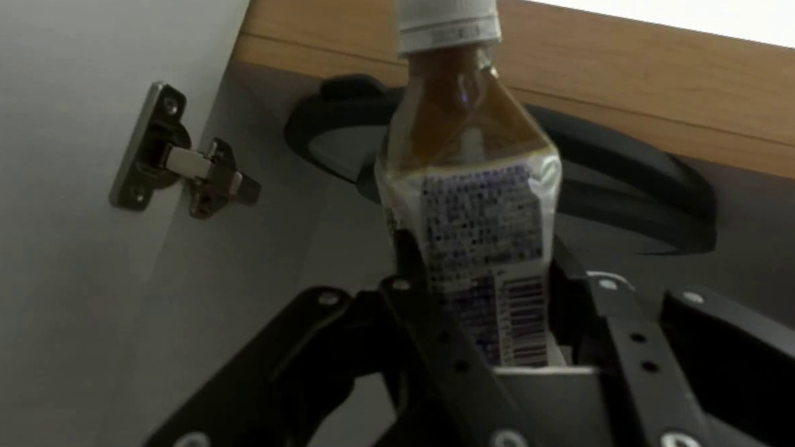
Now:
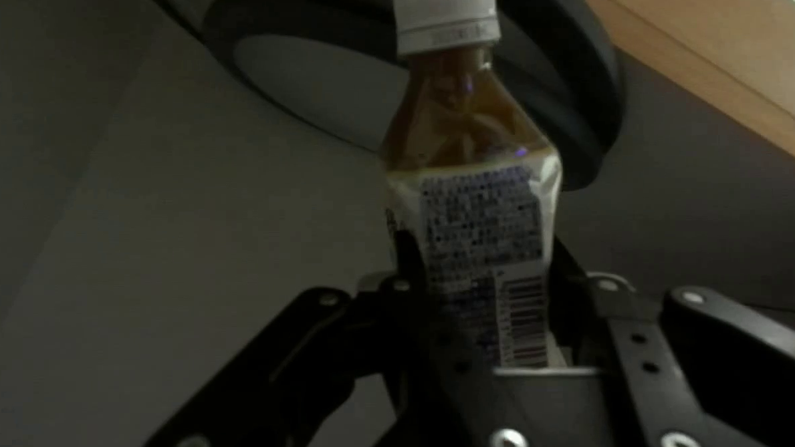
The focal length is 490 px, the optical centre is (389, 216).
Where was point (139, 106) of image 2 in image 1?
[325, 238]
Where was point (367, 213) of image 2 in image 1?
hidden
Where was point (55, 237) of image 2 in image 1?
hidden
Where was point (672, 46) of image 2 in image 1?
[729, 135]
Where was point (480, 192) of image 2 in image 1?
moved
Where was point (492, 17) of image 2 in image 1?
moved
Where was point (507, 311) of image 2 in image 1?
moved
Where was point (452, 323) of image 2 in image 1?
on the gripper
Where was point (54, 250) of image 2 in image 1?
hidden
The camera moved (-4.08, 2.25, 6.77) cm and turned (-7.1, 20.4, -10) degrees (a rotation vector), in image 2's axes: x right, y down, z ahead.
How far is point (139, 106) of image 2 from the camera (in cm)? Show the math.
Match in image 1: (325, 238)
Lens distortion: small
Without the rotation = (325, 238) rotated by (7.1, -20.4, 10) degrees = (133, 146)
Parallax in y = 146 - 106 = 40 px
Pixels from centre = 146 - 216 = -70 px
Depth = (focal length * move down - pixels from centre * move ahead) / parallax = (490 * 2.25 - (-70) * 6.77) / 40 = (1102.5 - (-473.9)) / 40 = 1576.4 / 40 = 39.4 cm
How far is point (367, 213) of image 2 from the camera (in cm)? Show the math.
Match in image 1: hidden, so can't triangulate
Estimated depth: about 42.7 cm
